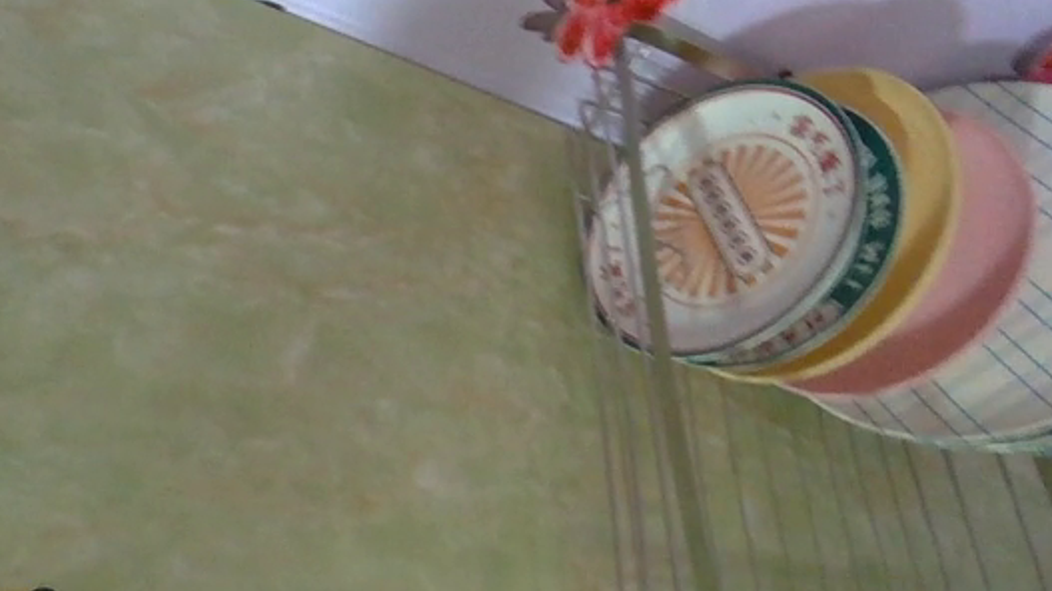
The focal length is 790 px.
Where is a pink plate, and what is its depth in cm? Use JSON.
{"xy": [979, 280], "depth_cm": 45.4}
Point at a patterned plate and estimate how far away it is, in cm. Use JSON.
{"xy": [751, 168], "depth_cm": 46.9}
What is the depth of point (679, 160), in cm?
50.8
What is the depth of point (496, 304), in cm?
49.8
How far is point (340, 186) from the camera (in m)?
0.485
